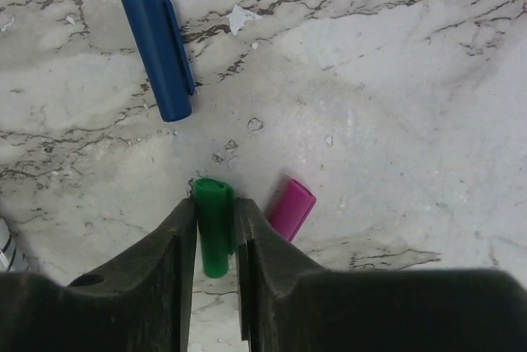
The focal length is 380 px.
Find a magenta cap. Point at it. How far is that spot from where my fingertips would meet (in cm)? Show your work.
Where the fingertips would meet: at (215, 205), depth: about 14.9 cm
Magenta cap: at (294, 205), depth: about 14.8 cm
Forward = object depth - fingertip depth = 14.8 - 14.9 = -0.1 cm
Right of the fingertips: about 3.1 cm
Down from the fingertips: about 0.0 cm
Total distance = sqrt(forward^2 + right^2 + down^2) = sqrt((-0.1)^2 + 3.1^2 + 0.0^2) = 3.1 cm
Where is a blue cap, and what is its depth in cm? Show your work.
Location: (151, 15)
Opposite edges: (142, 60), (183, 46)
Size in pixels = sqrt((183 - 142)^2 + (60 - 46)^2) = 43 px
Actual size: about 1.4 cm
Depth = focal length * actual size / size in pixels = 380 * 1.4 / 43 = 12.4 cm
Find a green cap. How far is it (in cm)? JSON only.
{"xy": [213, 195], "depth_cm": 13.9}
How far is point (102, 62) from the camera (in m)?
0.131
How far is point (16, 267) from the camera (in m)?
0.152
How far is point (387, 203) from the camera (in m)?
0.154
